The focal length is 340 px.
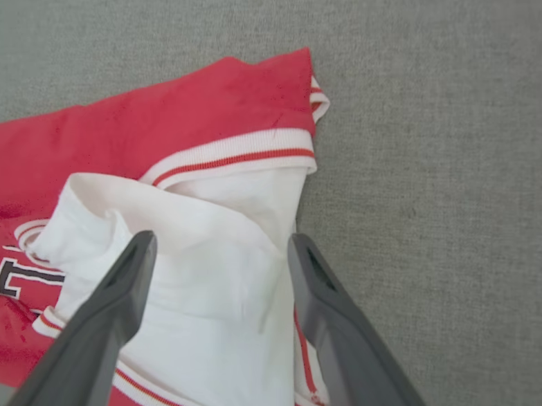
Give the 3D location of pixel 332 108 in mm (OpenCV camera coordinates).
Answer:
(30, -46, 170)

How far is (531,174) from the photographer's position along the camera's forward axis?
0.16 meters

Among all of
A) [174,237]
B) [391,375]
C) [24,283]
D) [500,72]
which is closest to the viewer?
[391,375]

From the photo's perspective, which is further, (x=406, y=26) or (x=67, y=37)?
(x=67, y=37)

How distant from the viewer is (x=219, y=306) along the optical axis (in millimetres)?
142

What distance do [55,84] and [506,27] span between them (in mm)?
250

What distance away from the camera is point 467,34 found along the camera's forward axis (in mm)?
168

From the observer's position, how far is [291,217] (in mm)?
146

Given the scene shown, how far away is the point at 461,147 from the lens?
161 mm

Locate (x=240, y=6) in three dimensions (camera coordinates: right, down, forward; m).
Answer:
(-0.017, -0.112, 0.189)

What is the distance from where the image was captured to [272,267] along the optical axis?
5.43 inches

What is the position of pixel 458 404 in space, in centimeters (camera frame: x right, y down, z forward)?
(7.7, 8.3, 15.1)

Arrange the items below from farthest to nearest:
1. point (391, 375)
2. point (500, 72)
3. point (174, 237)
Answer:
point (500, 72), point (174, 237), point (391, 375)

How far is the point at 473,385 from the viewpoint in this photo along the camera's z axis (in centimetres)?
15.1

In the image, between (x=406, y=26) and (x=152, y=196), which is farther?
(x=406, y=26)

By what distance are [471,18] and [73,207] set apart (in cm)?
20.2

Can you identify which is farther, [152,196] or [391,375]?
[152,196]

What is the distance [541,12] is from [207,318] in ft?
0.68

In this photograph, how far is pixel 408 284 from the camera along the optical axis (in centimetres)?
15.7

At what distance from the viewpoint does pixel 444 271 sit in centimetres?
15.6

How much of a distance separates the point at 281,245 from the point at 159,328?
0.07m

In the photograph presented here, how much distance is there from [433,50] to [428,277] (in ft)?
0.34

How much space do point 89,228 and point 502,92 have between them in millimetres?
191
